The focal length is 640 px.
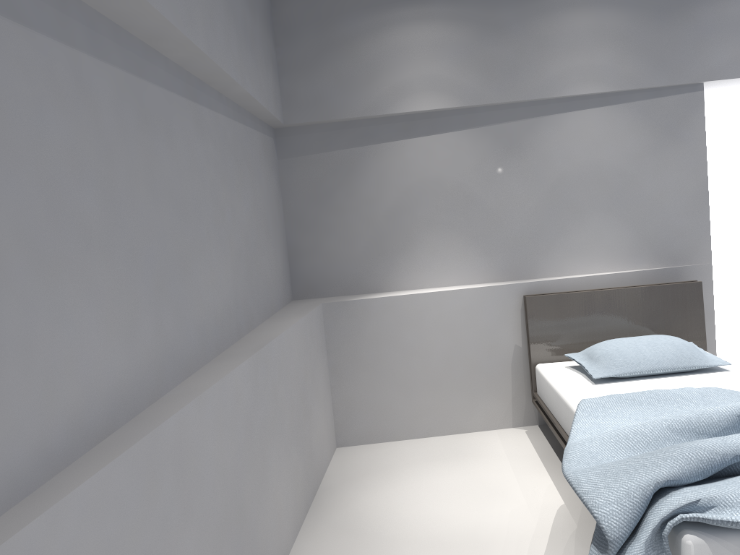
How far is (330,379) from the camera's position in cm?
390

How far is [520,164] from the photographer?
3.98 m

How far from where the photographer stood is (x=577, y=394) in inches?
124

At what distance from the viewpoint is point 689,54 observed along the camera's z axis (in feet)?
12.6

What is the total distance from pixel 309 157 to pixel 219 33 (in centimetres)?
161

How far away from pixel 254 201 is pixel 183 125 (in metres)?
1.01

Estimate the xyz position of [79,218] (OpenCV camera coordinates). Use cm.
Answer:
(-70, -14, 154)

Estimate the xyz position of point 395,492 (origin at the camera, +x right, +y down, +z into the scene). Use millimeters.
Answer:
(129, 1079, 3217)

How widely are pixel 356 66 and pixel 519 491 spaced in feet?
8.45

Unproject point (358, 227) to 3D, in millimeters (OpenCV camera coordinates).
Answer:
(-76, -320, 4081)

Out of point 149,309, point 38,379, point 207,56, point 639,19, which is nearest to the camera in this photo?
point 38,379

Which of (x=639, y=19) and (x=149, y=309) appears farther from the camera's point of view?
(x=639, y=19)

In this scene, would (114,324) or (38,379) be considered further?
(114,324)

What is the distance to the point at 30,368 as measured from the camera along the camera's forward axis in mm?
1292

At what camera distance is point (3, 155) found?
1268 millimetres

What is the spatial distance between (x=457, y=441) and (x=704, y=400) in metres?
1.51

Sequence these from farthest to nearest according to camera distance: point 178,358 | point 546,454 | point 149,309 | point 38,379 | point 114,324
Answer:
point 546,454, point 178,358, point 149,309, point 114,324, point 38,379

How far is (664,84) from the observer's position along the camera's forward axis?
3855 mm

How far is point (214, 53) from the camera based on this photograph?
93.1 inches

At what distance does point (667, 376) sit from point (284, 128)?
2.64m

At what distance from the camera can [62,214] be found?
146cm

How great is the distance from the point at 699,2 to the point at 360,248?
250 cm

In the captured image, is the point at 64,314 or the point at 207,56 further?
the point at 207,56
